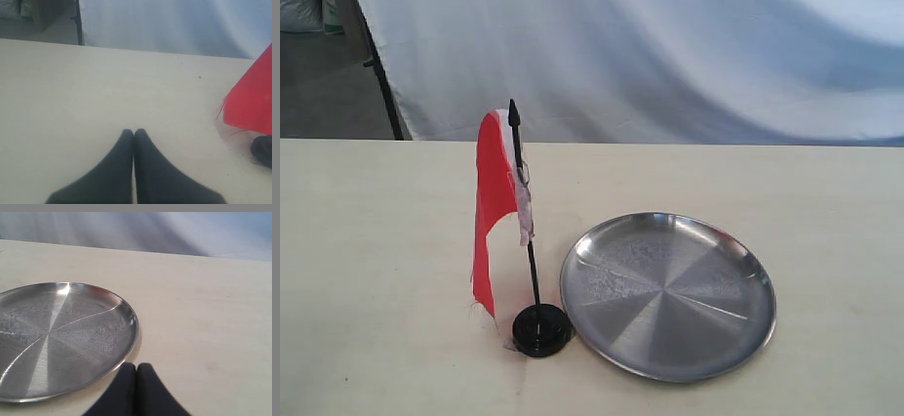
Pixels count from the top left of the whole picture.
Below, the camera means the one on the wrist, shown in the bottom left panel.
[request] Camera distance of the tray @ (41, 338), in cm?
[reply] about 40.2 cm
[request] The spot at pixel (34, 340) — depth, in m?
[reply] about 0.400 m
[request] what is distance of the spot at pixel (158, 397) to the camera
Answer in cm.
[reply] about 9.0 cm
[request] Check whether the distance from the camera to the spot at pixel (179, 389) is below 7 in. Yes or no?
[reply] no
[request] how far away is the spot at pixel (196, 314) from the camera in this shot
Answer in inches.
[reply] about 18.6 in
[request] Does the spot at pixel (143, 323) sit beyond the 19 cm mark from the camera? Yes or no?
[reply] yes
